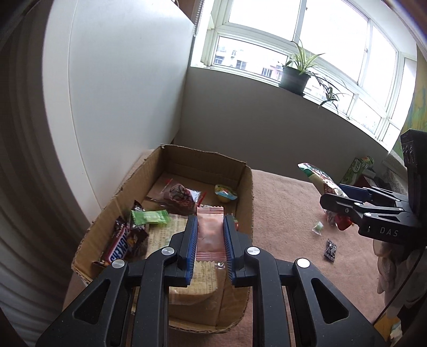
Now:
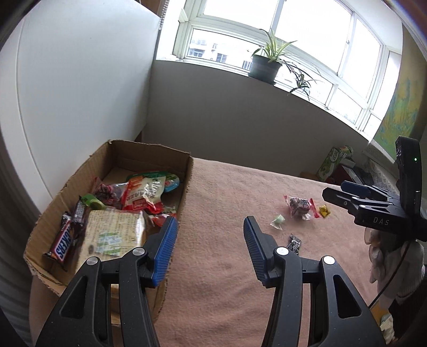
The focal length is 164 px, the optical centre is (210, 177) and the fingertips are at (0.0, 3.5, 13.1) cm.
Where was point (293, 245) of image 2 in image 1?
[331, 248]
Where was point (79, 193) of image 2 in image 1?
[135, 197]
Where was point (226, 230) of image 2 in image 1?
[277, 235]
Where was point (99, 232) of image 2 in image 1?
[166, 238]
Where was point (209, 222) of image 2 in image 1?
[262, 227]
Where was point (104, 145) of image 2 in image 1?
[157, 149]
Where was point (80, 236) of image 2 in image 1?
[143, 243]
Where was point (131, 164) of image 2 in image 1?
[182, 169]
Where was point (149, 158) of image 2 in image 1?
[203, 165]
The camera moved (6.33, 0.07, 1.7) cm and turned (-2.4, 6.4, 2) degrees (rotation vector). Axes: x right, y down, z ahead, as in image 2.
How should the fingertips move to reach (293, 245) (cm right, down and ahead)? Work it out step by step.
In image 1: (331, 248)
Lens distortion: too large to triangulate
Estimated depth ~ 24.1 cm
Right of the camera ~ 14.4 cm
Down from the camera ~ 11.7 cm
From the fingertips = (right, down, depth) - fingertips = (14.4, 11.7, 24.1) - (0.0, 3.5, 13.1) = (14.4, 8.2, 11.0) cm
Is that point where the fingertips would close? no
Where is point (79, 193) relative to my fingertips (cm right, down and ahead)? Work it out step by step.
In image 1: (135, 197)
Lens distortion: too large to triangulate
Estimated depth ~ 19.1 cm
Right of the camera ~ -20.0 cm
Down from the camera ~ 2.5 cm
From the fingertips = (right, down, depth) - fingertips = (-20.0, 2.5, 19.1) - (0.0, 3.5, 13.1) = (-20.0, -1.0, 6.0) cm
Is that point where the fingertips would close? no
